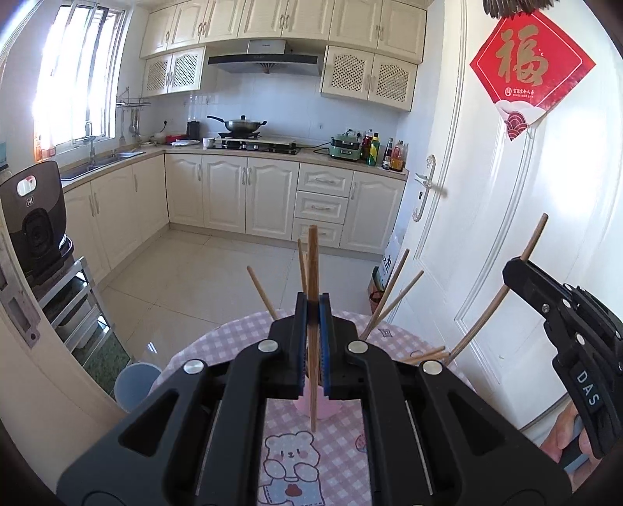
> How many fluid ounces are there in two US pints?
32 fluid ounces
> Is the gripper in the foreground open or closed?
Closed, around a stick
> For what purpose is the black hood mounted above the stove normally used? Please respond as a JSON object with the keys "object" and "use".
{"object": "range hood", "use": "extracting smoke, steam and cooking odours"}
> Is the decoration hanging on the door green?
No, it is red.
> Please estimate how far the spot at (136, 383) lies from the pink cup at (329, 406). I need it in inches. A rough figure will do.
Approx. 33 inches
